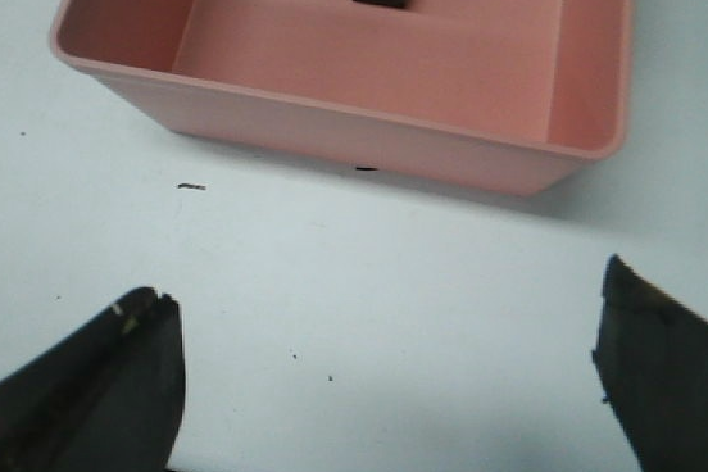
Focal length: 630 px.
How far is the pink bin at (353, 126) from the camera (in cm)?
26.2
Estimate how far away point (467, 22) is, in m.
0.38
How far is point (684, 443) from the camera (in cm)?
8.7
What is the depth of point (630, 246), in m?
0.34
